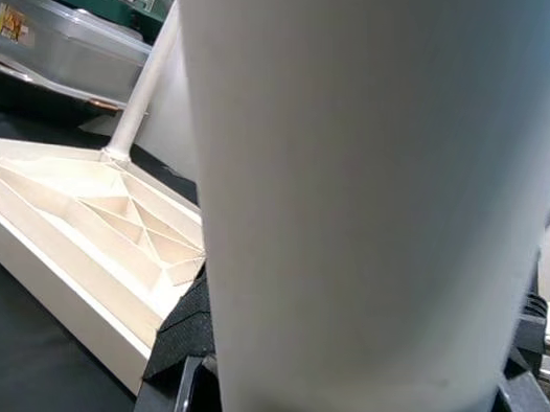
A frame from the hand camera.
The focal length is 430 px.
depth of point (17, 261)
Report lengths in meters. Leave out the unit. 0.413
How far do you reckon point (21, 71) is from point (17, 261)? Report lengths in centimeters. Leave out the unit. 52.8
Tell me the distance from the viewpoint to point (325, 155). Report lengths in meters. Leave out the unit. 0.043
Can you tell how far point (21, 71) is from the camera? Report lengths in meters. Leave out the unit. 0.785
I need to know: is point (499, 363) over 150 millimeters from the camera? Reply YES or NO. NO
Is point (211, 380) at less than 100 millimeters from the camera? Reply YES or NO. YES
